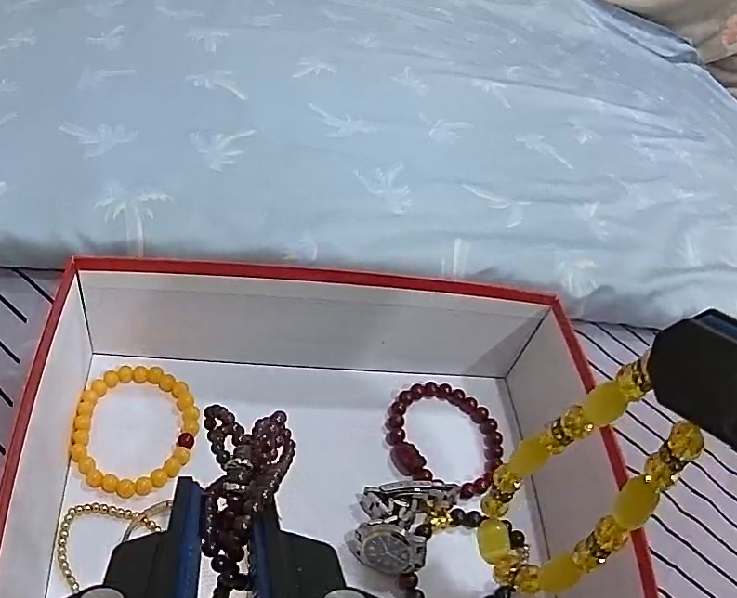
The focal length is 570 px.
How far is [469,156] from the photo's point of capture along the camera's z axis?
0.41 metres

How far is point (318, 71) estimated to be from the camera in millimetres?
451

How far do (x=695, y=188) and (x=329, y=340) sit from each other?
0.47m

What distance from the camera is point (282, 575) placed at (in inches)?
3.29

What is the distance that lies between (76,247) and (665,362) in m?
0.26

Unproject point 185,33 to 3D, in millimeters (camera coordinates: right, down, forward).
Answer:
(-151, -242, 457)

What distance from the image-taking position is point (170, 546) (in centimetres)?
8.7

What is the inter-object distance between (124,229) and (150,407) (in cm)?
9.4

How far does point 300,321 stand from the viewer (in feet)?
0.85

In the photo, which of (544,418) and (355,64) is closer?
(544,418)

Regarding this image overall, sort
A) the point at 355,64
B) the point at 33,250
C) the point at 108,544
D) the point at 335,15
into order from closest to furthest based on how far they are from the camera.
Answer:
the point at 108,544, the point at 33,250, the point at 355,64, the point at 335,15

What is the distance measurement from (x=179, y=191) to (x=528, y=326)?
0.20 m

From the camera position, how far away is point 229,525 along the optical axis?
0.11 metres

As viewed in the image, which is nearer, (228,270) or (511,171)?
(228,270)

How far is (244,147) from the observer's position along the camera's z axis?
346mm

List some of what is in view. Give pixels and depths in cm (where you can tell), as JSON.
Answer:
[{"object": "dark red bracelet", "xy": [445, 429]}, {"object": "yellow bead bracelet", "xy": [608, 403]}, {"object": "orange bead bracelet", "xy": [137, 429]}, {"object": "watch", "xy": [394, 531], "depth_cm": 21.7}, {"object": "red box", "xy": [315, 276], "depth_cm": 24.4}, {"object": "folded pale blue quilt", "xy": [315, 113], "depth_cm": 39.6}]

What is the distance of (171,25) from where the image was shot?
466mm

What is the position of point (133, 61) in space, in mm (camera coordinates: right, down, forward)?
(-176, -194, 401)
